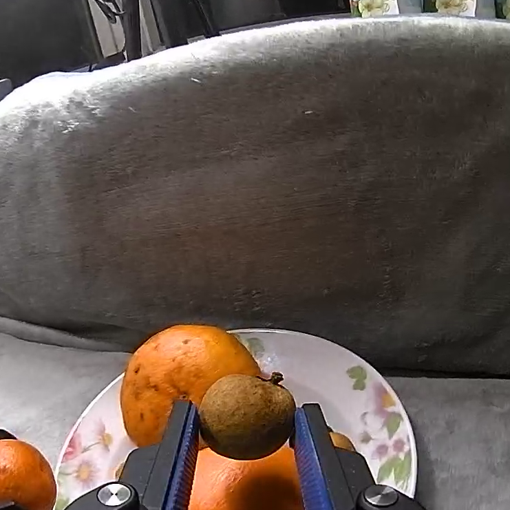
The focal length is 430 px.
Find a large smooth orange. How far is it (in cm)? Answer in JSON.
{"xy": [179, 361], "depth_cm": 19.2}
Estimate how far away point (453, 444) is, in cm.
19.2
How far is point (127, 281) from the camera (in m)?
0.27
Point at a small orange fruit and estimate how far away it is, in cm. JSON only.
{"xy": [7, 470], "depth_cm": 12.9}
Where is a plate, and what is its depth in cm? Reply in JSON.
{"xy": [325, 374], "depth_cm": 22.5}
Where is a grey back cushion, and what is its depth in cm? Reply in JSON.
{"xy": [424, 194], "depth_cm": 18.0}
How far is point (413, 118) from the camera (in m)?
0.16
